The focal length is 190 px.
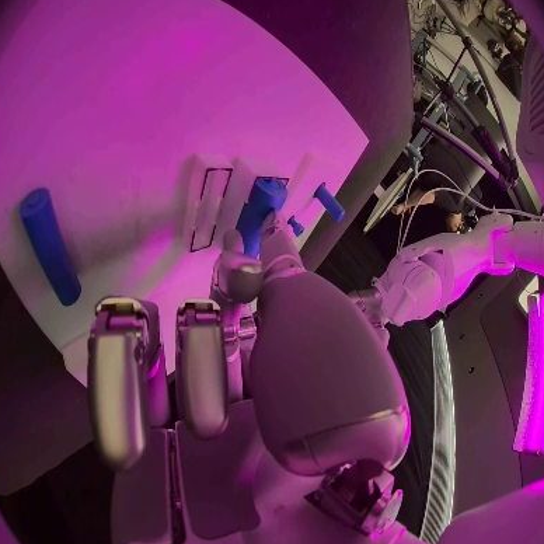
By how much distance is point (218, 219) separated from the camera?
12.8 cm

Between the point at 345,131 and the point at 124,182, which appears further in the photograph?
the point at 345,131

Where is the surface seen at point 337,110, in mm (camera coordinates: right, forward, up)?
(62, 151, 125)

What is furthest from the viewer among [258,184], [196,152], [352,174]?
[352,174]

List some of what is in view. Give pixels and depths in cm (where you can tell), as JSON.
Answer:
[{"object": "blue cylinder", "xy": [48, 246]}, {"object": "blue peg", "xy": [257, 212], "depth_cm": 12.6}]

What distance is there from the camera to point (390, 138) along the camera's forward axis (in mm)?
325

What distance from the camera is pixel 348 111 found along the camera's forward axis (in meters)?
0.165

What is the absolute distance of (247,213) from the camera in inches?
5.07

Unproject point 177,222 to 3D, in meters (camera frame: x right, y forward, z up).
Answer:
(-0.062, 0.114, 0.027)

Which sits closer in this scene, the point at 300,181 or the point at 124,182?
the point at 124,182

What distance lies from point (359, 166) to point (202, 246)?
307mm

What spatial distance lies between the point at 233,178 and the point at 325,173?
0.494 feet

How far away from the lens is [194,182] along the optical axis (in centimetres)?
10.0

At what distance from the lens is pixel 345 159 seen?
0.774 ft

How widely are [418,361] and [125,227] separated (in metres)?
2.684

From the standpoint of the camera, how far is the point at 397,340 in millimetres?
1730

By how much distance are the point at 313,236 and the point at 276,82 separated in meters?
0.327

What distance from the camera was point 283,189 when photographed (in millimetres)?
132
